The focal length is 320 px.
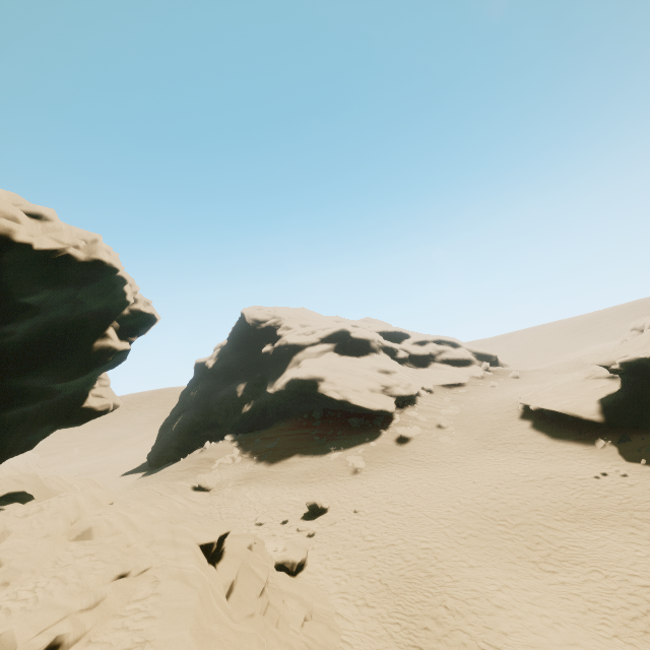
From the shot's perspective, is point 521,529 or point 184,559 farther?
point 521,529

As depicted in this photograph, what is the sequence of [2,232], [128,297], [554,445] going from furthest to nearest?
[554,445]
[128,297]
[2,232]

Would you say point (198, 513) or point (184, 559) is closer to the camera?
point (184, 559)

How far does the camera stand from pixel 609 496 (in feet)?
53.8

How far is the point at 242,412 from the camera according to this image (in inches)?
1645

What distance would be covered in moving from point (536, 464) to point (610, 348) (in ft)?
130

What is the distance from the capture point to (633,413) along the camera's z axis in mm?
20422

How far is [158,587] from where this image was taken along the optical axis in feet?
21.6

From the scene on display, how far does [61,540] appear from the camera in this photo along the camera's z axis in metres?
8.80

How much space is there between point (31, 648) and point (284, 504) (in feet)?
62.5

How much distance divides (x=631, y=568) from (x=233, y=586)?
14659 mm

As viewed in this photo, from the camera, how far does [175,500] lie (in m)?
25.3

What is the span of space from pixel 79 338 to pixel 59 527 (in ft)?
19.0

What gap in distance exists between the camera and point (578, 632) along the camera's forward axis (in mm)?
10141

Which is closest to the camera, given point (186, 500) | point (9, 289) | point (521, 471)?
point (9, 289)

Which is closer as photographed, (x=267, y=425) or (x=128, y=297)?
(x=128, y=297)

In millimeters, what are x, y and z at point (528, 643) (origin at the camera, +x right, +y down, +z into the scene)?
(6070, 9491, 9688)

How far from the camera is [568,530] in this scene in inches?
587

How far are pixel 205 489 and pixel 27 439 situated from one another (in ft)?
60.6

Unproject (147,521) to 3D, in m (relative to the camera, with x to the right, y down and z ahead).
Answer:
(-5.25, 5.82, 9.62)

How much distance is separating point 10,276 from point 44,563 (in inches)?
271

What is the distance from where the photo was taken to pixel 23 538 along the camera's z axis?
874cm

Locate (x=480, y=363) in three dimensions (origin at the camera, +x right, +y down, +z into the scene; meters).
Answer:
(22.67, 5.54, 47.25)
